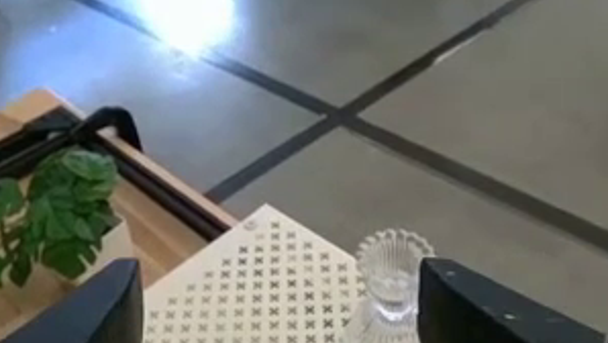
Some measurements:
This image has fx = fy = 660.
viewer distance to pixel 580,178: 199 cm
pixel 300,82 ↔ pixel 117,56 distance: 87 cm
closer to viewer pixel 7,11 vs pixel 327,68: pixel 327,68
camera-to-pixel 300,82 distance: 251 cm
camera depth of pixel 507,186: 198 cm
